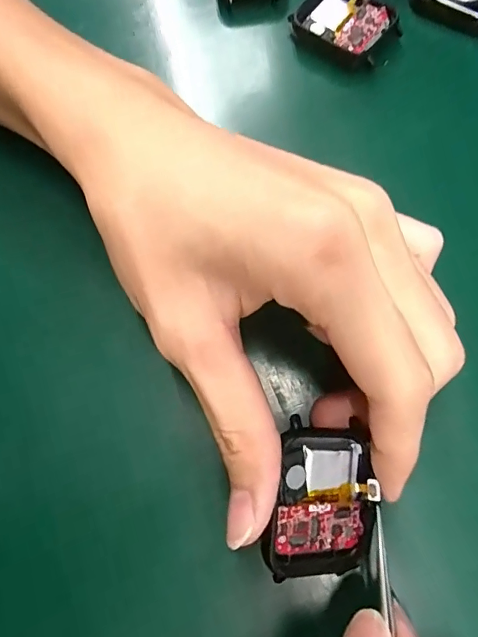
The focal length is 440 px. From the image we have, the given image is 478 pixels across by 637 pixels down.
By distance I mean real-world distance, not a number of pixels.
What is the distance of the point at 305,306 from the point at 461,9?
0.616 ft

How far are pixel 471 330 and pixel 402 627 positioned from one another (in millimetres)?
182

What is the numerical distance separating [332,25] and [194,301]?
165 mm

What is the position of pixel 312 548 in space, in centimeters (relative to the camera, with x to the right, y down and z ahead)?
(2.3, 7.2, 14.2)

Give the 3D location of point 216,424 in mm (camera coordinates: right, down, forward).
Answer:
(-7, 31, 132)

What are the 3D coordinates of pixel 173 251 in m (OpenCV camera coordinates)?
(-0.018, -0.019, 0.123)

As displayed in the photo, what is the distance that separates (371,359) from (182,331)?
0.053 metres

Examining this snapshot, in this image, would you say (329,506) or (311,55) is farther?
(311,55)

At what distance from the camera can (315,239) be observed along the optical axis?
0.103 metres

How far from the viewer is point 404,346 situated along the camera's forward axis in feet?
0.375

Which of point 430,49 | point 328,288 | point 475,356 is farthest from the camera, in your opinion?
point 475,356

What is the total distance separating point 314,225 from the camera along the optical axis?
4.05 inches

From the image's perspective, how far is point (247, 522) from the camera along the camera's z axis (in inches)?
5.05

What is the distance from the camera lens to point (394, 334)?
0.113 meters

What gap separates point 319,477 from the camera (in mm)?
142

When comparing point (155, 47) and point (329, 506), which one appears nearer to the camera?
point (329, 506)

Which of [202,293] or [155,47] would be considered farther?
[155,47]

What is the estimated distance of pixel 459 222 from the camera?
257mm

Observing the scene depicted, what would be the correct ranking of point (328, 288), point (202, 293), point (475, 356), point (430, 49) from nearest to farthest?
point (328, 288), point (202, 293), point (430, 49), point (475, 356)

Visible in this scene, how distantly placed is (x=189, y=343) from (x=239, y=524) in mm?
53

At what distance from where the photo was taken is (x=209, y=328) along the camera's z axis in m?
0.129

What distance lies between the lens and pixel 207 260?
0.121 meters

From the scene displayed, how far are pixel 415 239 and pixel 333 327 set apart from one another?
0.064 meters
